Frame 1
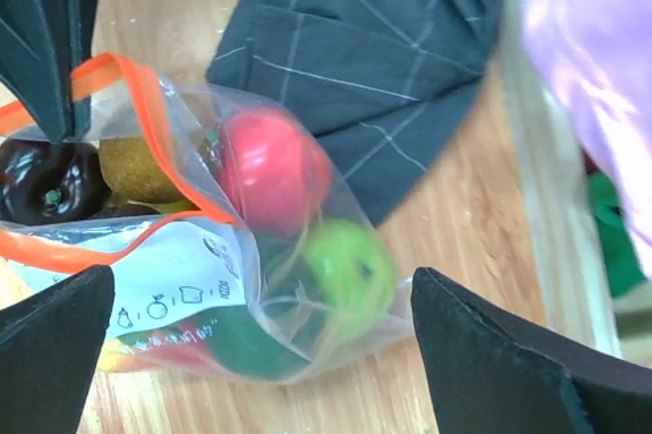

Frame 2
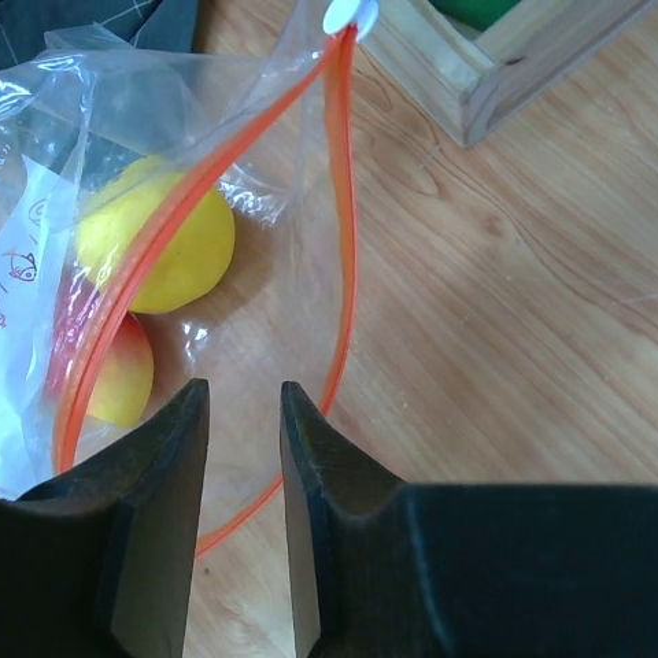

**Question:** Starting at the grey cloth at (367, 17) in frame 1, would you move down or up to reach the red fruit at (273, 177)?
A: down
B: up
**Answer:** A

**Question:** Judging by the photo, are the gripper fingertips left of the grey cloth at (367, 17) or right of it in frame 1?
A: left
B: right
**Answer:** A

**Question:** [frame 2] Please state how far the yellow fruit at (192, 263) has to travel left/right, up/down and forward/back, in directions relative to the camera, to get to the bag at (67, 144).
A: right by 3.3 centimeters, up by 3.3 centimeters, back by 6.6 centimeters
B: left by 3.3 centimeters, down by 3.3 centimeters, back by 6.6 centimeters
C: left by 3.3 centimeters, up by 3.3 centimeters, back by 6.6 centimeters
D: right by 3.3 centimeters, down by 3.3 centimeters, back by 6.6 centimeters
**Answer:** C

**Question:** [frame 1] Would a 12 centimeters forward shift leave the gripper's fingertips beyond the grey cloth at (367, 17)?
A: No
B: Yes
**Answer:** A

